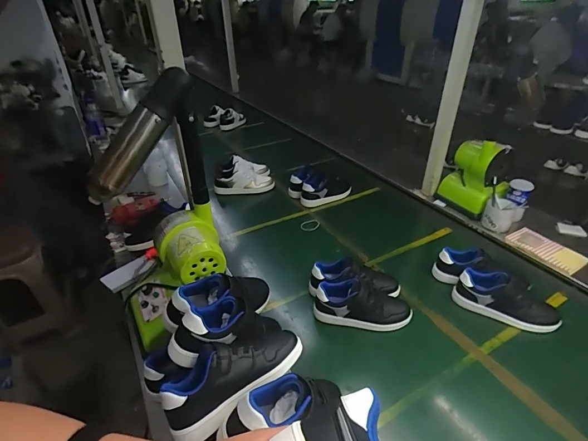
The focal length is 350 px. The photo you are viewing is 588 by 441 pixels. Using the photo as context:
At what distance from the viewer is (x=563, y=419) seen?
0.621m

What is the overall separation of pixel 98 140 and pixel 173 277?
1.343 metres

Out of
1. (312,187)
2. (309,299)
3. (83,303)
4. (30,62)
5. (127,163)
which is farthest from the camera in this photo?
(83,303)

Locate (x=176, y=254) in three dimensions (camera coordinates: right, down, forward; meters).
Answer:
(-0.235, 0.068, 0.693)

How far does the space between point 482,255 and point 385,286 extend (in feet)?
0.861

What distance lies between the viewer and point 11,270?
1.354m

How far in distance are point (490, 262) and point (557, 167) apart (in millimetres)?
1136

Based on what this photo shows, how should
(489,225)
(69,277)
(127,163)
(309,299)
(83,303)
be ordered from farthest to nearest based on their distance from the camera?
(69,277) → (83,303) → (489,225) → (309,299) → (127,163)

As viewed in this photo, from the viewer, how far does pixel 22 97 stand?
1.444 metres

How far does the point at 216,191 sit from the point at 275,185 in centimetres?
23.3

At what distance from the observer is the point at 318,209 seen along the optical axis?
1.258 meters

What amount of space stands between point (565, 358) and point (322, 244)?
2.159 ft

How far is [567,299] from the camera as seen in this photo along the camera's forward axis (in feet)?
2.819

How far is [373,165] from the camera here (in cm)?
213.6

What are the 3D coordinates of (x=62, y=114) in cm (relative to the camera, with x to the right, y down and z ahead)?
(-99.3, -45.2, 147.7)

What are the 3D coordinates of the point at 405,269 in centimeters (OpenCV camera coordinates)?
(43.3, 19.0, 134.5)

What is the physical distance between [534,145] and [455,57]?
0.950 m

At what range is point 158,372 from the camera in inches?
23.92

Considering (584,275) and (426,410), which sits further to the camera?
(584,275)

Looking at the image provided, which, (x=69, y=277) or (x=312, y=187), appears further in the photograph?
(x=69, y=277)

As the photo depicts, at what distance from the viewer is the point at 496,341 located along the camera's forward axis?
0.772 m

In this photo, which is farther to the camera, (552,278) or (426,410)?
(552,278)

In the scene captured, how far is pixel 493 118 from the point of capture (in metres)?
1.057
